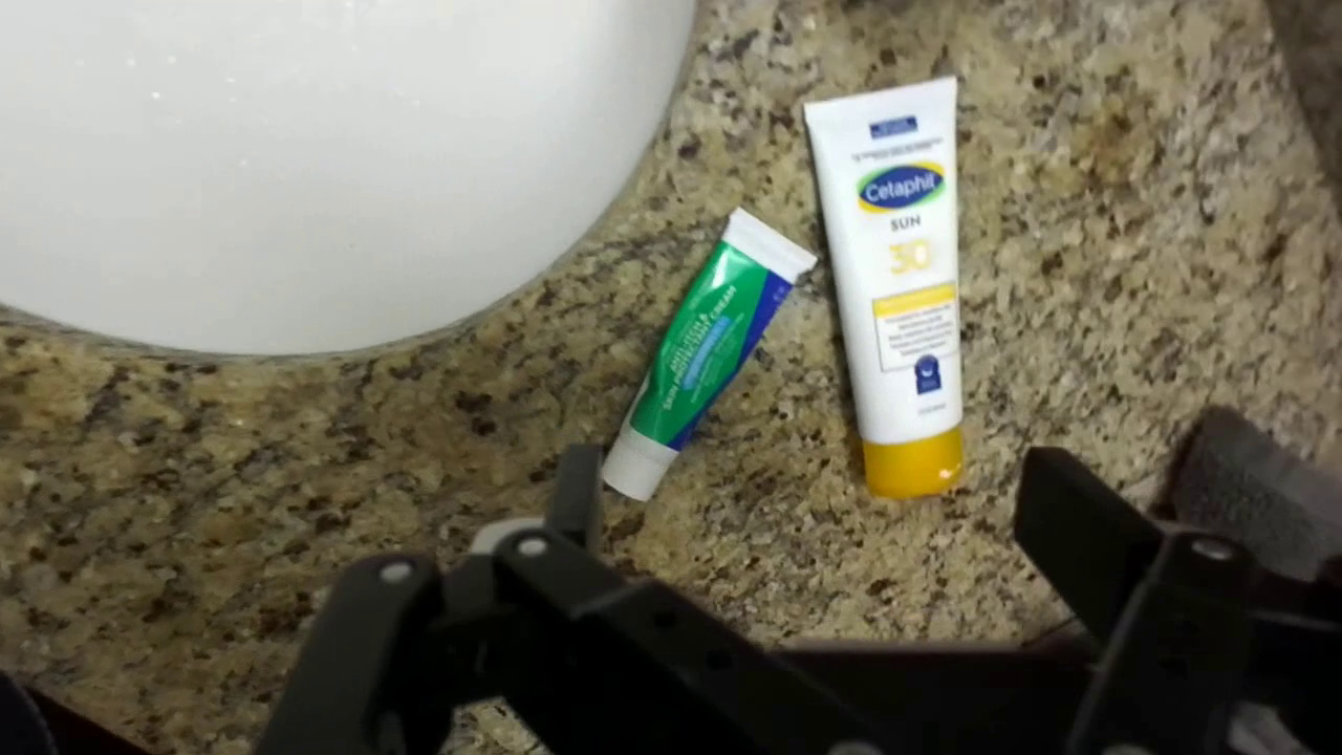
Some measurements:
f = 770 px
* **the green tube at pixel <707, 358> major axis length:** 11.5 cm
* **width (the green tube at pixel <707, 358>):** 3.2 cm
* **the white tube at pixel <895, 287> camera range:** 29.3 cm
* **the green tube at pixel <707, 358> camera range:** 29.3 cm
